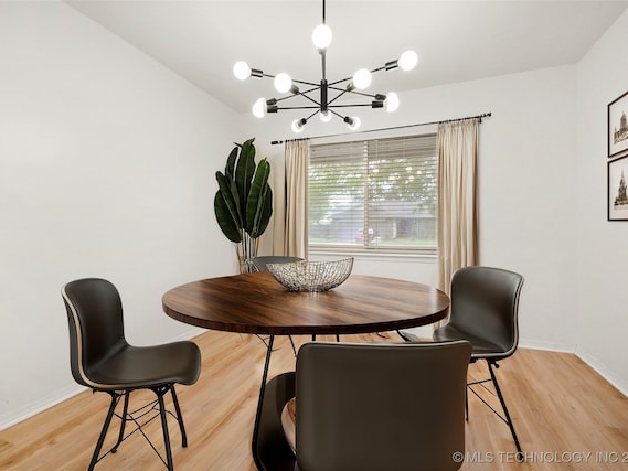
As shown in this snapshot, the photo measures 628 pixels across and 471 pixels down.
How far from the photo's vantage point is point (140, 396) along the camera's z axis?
6.82 ft

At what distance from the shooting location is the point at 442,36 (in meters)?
2.47

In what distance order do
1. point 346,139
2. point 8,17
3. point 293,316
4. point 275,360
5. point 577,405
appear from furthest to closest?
point 346,139 → point 275,360 → point 577,405 → point 8,17 → point 293,316

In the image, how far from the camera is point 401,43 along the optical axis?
8.31ft

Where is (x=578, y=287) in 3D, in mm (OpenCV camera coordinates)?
(2353, 463, 2924)

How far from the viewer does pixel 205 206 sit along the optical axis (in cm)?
347

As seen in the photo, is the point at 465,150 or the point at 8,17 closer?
the point at 8,17

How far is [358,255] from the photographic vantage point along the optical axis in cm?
370

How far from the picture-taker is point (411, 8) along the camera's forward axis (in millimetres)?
2119

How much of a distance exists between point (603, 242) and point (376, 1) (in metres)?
2.43

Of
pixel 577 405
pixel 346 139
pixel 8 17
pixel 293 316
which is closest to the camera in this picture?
pixel 293 316

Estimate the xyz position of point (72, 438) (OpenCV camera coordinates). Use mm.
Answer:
(-1296, 1088, 1645)

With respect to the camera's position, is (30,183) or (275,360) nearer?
(30,183)

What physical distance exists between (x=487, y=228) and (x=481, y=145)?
824 millimetres

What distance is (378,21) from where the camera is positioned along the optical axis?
2.25m

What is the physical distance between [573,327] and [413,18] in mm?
2951

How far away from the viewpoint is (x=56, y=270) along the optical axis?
199 cm

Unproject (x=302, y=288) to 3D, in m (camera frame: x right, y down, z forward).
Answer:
(-0.06, 0.26, 1.57)

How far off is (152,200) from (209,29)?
4.77 feet

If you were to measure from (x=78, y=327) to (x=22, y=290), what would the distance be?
1.00 meters

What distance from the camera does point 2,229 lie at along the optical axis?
5.63ft

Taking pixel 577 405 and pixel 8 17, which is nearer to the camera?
pixel 8 17

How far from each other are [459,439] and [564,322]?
2.89m
